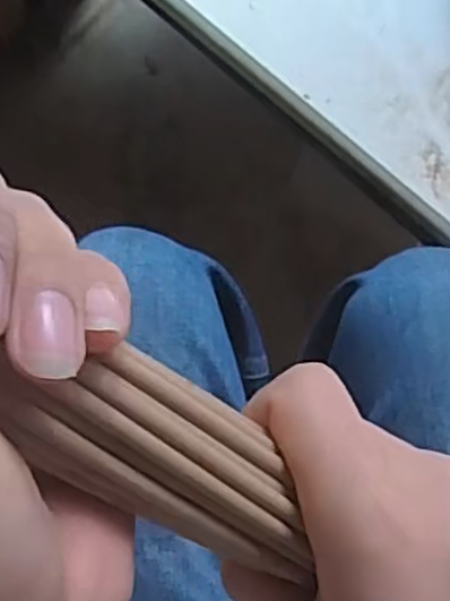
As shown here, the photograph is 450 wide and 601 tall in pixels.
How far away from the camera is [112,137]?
925 millimetres

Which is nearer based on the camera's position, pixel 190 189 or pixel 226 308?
pixel 226 308

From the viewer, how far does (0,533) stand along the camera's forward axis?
0.137m

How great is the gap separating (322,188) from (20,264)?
74.2cm

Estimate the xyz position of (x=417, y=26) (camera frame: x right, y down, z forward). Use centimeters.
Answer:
(11.3, -15.7, 47.5)

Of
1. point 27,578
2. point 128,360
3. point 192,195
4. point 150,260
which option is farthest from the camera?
point 192,195

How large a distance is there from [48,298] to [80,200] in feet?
2.559

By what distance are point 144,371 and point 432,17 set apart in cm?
38.3

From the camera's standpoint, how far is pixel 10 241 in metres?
0.140

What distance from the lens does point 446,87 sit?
1.530ft

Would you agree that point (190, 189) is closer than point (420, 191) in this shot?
No

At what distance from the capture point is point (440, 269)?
41.5 cm

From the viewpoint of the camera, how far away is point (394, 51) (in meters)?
0.472

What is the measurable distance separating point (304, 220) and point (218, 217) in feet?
0.323

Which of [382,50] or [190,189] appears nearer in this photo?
[382,50]

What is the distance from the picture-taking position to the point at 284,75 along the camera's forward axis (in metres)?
0.469

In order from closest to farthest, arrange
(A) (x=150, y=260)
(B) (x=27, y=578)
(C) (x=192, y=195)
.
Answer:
(B) (x=27, y=578), (A) (x=150, y=260), (C) (x=192, y=195)

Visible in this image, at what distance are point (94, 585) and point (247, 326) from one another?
311 millimetres

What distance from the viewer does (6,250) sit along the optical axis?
13.9 centimetres

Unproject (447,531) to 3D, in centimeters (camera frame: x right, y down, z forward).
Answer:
(5.0, 5.2, 16.8)

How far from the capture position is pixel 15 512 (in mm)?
139

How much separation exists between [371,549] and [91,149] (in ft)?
2.675

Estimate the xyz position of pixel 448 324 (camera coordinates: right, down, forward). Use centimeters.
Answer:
(11.5, 1.2, 39.7)
